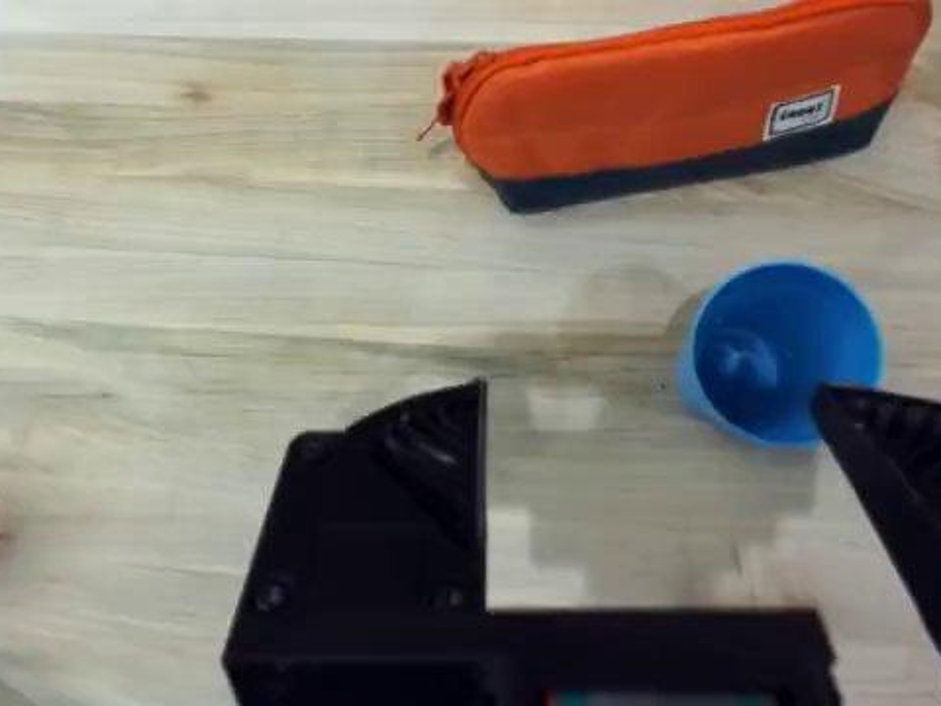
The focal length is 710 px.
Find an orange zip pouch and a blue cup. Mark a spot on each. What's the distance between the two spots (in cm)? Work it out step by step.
Orange zip pouch: at (726, 97), depth ≈ 33.5 cm
Blue cup: at (783, 332), depth ≈ 35.0 cm
Gap in the image plane ≈ 11.4 cm
Depth gap = 35.0 − 33.5 = 1.5 cm
Total distance = √(gap in the image plane² + depth gap²) = √(11.4² + 1.5²) = 11.5 cm
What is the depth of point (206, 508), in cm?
40.8
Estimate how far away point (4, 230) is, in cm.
44.3
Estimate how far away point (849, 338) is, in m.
0.303
